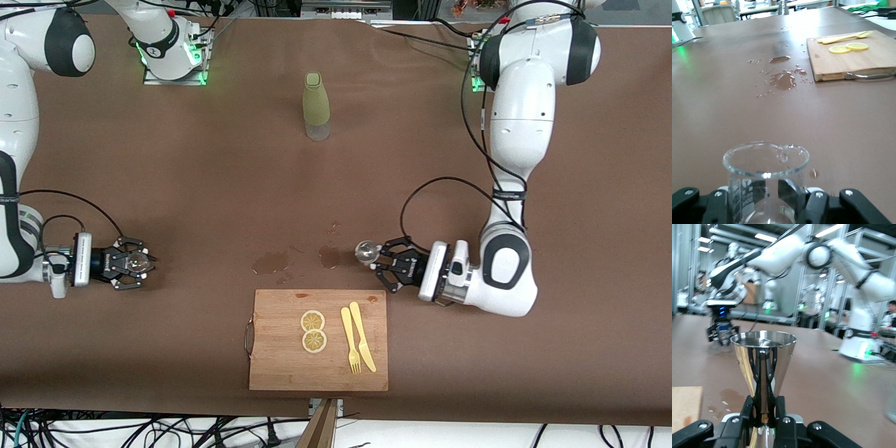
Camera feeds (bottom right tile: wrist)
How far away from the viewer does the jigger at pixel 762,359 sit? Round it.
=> Close to 11 cm.
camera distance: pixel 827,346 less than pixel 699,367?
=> no
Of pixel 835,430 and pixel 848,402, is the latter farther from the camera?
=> yes
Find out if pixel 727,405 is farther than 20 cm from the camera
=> yes
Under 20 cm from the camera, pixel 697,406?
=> no
